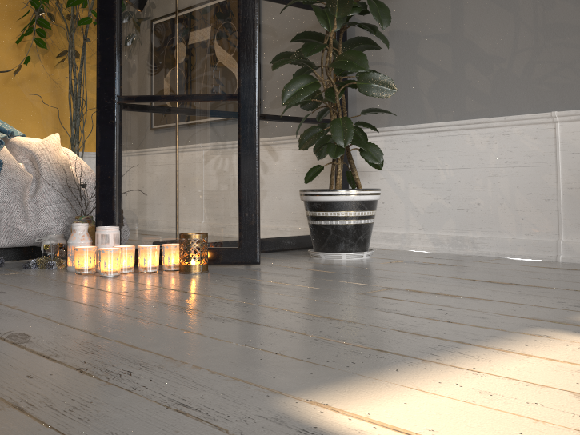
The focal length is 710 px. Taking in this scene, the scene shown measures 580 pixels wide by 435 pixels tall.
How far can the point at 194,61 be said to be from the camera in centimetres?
275

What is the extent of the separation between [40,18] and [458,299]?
394cm

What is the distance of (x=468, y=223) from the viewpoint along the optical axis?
3.15m

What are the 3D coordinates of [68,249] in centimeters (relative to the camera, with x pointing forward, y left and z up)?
(270, 83, -12)

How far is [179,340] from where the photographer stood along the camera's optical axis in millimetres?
1480

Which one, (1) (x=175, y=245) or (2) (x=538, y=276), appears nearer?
(2) (x=538, y=276)

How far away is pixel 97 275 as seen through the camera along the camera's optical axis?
102 inches

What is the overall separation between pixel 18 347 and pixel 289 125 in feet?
7.14

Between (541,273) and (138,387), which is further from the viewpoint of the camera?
(541,273)

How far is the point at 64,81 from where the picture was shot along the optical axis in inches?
213

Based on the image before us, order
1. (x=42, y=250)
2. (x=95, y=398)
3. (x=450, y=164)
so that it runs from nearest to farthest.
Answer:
(x=95, y=398) → (x=42, y=250) → (x=450, y=164)

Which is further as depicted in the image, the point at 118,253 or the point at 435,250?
the point at 435,250

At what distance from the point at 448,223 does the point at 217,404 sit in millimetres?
2350

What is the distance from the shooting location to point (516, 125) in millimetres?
2946

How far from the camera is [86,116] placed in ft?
18.2

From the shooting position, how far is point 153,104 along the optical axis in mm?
2767

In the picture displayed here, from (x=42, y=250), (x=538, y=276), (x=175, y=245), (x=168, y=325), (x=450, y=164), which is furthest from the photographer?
(x=450, y=164)

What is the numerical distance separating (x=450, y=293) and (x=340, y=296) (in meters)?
0.31

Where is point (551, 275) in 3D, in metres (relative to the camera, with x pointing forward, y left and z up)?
(2.38, -0.87, -0.19)

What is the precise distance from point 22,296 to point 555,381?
1.53 meters

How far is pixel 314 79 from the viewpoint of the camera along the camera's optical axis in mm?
2838

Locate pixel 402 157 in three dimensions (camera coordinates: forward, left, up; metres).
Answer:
(3.42, -0.55, 0.29)

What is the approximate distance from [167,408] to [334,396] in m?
0.24
